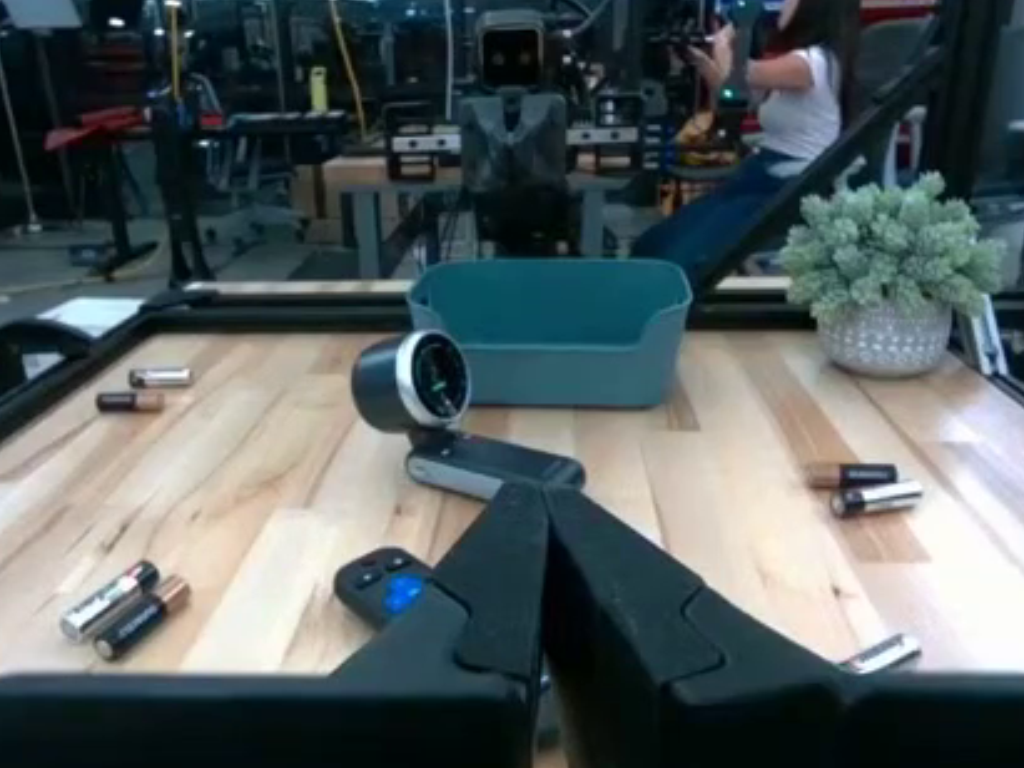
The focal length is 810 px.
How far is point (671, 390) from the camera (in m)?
0.615
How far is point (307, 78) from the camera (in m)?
4.492
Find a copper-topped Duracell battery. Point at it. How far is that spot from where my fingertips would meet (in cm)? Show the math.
Where the fingertips would meet: pixel (543, 523), depth: about 11.0 cm
Copper-topped Duracell battery: pixel (153, 607), depth: about 37.1 cm
Forward = object depth - fingertip depth = 37.1 - 11.0 = 26.1 cm
Right of the fingertips: about -15.6 cm
Down from the fingertips: about 8.5 cm
Total distance = sqrt(forward^2 + right^2 + down^2) = sqrt(26.1^2 + (-15.6)^2 + 8.5^2) = 31.6 cm
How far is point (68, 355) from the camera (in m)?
0.679
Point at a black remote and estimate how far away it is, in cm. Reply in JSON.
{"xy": [379, 584], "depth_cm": 36.6}
